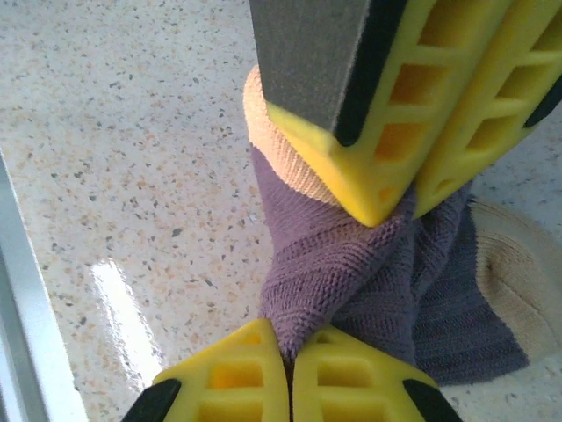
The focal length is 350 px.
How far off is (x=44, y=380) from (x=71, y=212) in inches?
3.03

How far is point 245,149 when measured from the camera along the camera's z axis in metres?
0.175

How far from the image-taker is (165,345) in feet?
0.466

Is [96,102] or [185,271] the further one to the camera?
[96,102]

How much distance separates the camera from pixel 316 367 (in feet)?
0.227

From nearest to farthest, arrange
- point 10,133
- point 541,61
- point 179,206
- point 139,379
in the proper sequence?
point 541,61 < point 139,379 < point 179,206 < point 10,133

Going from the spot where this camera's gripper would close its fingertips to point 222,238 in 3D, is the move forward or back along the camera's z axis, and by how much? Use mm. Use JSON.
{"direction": "forward", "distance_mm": 65}

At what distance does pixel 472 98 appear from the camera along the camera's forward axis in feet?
0.214

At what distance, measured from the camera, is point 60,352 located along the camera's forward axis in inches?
5.64

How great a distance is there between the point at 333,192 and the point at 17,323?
173mm

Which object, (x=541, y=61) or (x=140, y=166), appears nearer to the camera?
(x=541, y=61)

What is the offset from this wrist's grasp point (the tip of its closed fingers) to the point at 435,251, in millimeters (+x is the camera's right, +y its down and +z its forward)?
(45, -24, 10)

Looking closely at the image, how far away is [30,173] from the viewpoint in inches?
6.91

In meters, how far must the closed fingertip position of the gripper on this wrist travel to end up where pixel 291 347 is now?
0.019

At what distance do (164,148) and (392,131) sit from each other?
14.0 cm

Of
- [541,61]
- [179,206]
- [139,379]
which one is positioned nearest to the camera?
[541,61]

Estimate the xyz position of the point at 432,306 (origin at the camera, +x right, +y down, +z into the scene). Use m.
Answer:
(0.054, 0.033, 0.124)

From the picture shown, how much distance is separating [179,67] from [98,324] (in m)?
0.143

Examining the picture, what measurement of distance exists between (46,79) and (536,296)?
265 mm

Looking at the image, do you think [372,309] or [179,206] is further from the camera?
[179,206]

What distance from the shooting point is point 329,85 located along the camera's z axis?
0.057m

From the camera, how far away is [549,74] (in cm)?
6.7

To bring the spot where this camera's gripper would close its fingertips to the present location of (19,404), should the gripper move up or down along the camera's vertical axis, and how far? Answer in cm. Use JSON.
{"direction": "down", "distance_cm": 4.9}

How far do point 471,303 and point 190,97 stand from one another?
16.7cm

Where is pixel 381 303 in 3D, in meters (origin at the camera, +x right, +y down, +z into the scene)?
(0.025, 0.023, 0.088)

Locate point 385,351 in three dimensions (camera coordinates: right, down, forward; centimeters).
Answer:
(2.6, 3.5, 8.7)

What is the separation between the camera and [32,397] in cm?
15.2
